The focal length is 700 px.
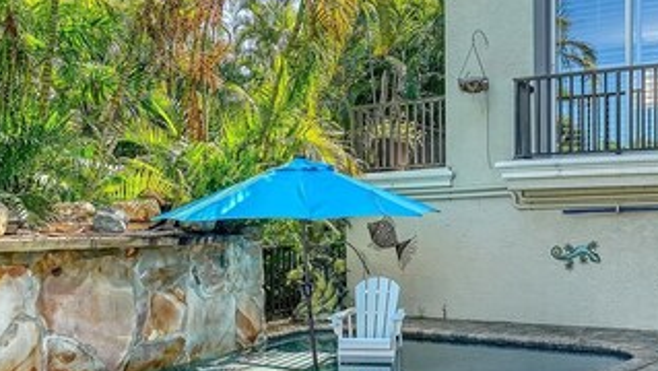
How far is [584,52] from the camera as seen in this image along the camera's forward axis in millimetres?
10083

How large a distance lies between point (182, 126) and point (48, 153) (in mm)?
3187

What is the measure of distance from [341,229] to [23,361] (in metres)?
6.38

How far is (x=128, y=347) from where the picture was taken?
26.2ft

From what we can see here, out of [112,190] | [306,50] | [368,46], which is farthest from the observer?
[368,46]

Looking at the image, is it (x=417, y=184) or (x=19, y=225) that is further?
(x=417, y=184)

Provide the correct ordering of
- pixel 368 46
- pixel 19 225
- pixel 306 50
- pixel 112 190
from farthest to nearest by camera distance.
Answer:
pixel 368 46 > pixel 306 50 > pixel 112 190 > pixel 19 225

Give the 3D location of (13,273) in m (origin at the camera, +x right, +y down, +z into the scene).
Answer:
(-2.93, 0.85, 7.03)

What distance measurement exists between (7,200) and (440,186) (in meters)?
6.34

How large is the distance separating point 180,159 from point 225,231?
1110mm

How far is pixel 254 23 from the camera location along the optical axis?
17126 millimetres

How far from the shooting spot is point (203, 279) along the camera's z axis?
9.09 metres

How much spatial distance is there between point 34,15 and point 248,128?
9.69 feet

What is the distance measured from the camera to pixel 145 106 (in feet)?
34.1

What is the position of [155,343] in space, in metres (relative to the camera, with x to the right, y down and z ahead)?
(-1.96, 1.82, 8.28)

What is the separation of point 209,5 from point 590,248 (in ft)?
21.3

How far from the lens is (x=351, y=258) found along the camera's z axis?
12.6 metres

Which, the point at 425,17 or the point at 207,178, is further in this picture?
the point at 425,17

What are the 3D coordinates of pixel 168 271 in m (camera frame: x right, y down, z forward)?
(-1.87, 1.03, 8.58)

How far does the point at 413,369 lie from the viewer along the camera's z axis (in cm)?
794

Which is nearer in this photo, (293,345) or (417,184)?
(293,345)

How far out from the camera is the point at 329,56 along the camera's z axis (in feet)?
36.5

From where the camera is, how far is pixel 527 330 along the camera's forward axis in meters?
9.84
